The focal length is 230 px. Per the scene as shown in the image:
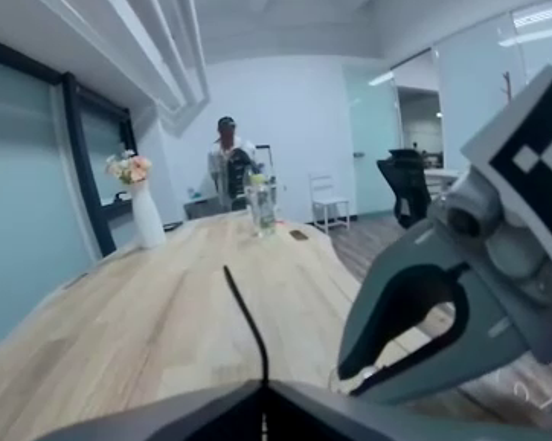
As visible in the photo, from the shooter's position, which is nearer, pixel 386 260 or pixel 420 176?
pixel 386 260

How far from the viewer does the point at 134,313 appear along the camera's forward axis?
12.30 inches

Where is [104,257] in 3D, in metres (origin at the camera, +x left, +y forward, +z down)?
(1.033, 1.168, 0.180)

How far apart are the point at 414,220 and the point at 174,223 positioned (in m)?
1.993

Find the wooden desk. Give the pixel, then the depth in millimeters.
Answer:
[118,345], 232 millimeters

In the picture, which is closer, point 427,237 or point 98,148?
point 427,237

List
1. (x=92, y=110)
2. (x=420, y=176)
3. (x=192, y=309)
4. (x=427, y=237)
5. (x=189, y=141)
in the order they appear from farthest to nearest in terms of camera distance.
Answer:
(x=189, y=141)
(x=420, y=176)
(x=92, y=110)
(x=192, y=309)
(x=427, y=237)

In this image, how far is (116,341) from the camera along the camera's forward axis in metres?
0.242

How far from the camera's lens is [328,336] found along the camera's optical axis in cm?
22.1

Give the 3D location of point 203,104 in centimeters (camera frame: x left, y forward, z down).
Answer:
(93.1, 294.7, -157.9)

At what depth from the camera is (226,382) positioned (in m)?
0.171

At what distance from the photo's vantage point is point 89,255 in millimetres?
1084

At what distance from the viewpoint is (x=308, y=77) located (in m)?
3.183

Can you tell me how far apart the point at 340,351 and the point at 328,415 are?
8.9cm

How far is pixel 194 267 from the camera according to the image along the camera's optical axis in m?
0.487

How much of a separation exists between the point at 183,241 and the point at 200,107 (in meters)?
2.792

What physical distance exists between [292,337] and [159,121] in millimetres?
2346

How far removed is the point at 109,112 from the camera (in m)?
1.565
